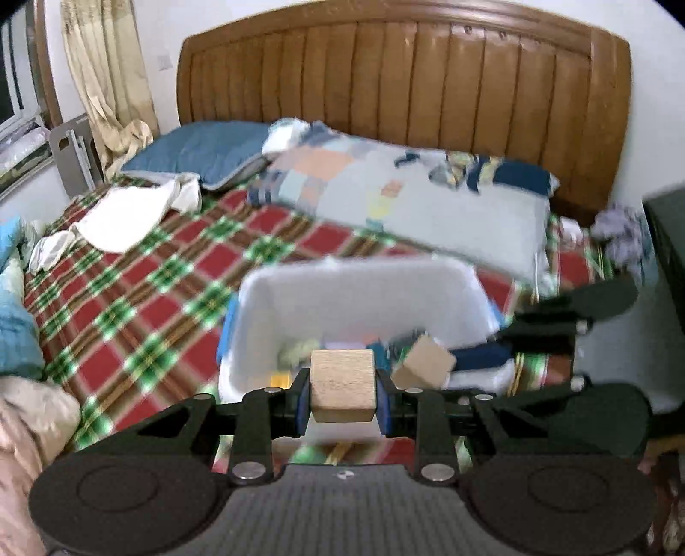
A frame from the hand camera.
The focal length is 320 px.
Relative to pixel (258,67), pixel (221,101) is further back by seventeen centimetres.
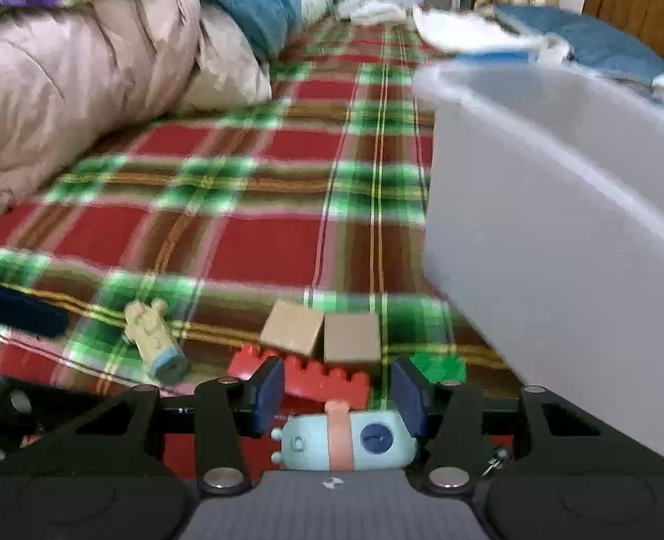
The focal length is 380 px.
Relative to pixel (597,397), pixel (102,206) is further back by eighteen centimetres.
